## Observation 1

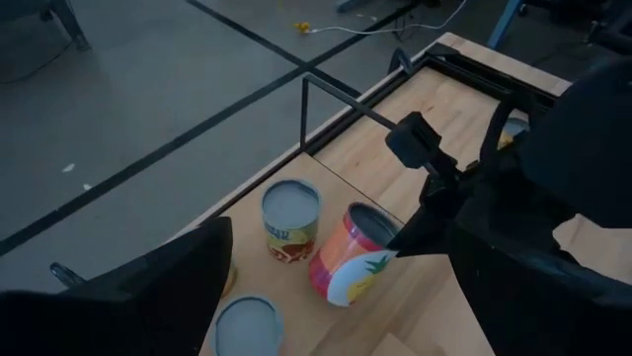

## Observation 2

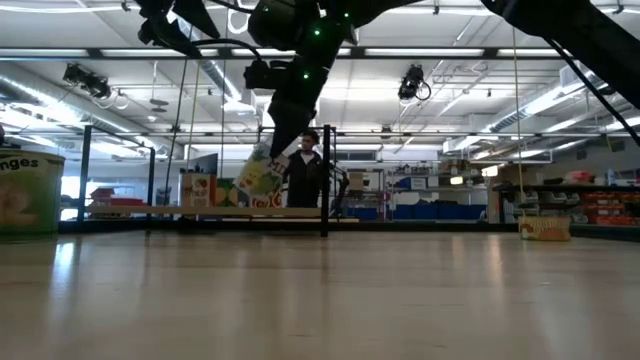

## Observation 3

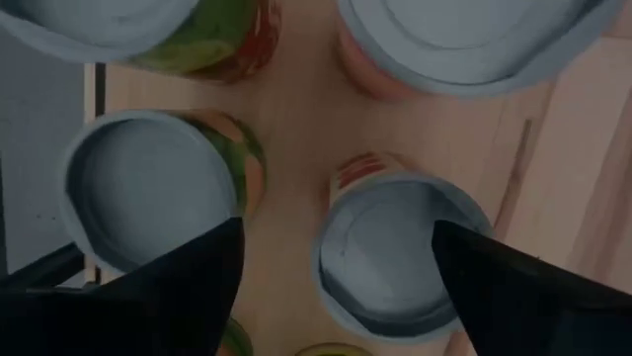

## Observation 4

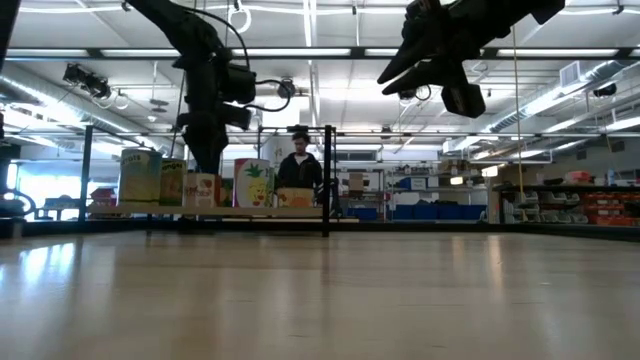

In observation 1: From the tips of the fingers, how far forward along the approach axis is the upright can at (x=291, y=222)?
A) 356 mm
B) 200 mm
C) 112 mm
B
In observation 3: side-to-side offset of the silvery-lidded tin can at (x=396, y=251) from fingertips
right by 19 mm
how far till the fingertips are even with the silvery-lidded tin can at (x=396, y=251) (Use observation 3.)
6 mm
